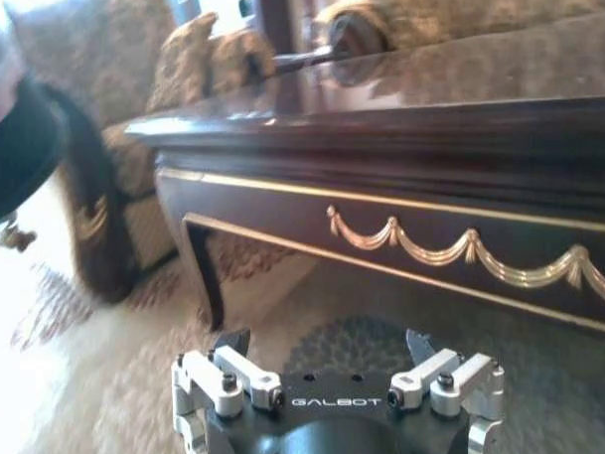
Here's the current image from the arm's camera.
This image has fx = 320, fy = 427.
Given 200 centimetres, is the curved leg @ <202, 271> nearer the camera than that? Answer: Yes.
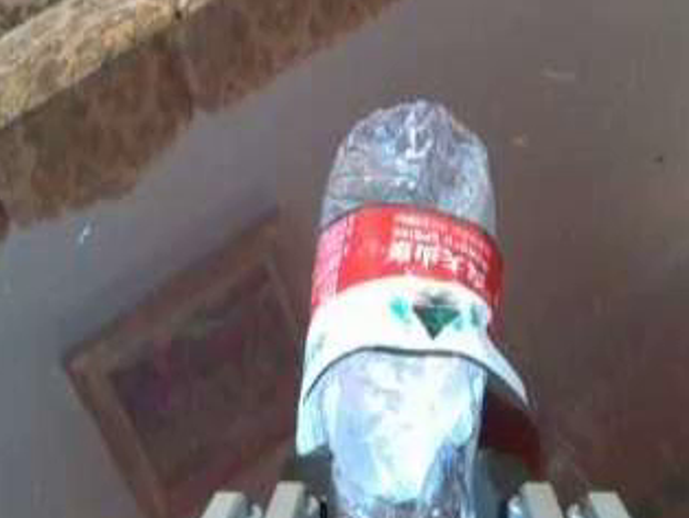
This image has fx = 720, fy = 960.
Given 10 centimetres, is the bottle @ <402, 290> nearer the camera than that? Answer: No.
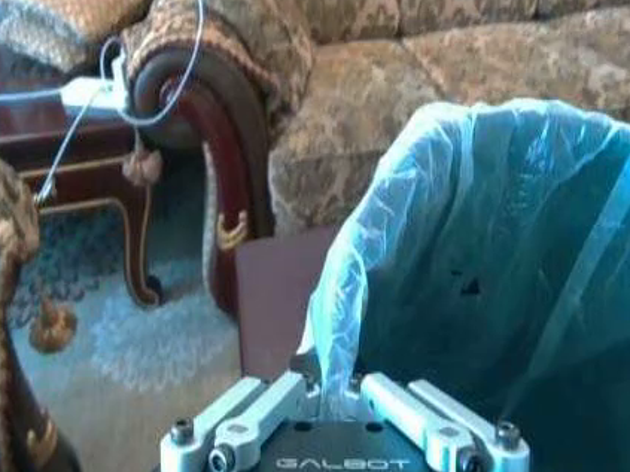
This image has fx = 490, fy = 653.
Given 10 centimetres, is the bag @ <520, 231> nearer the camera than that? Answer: No.
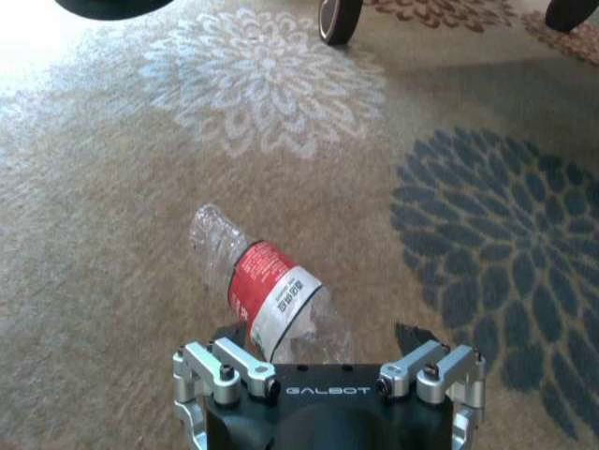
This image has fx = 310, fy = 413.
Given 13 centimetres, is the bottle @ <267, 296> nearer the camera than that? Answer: No.
